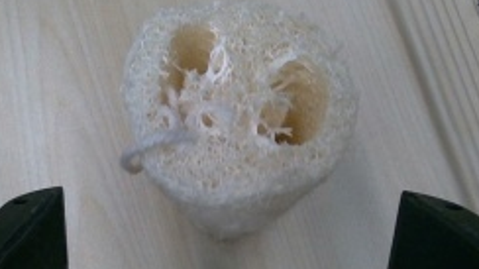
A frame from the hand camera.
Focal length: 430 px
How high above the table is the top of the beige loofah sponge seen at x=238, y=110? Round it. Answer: 9cm
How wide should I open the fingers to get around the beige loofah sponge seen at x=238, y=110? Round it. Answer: 6cm
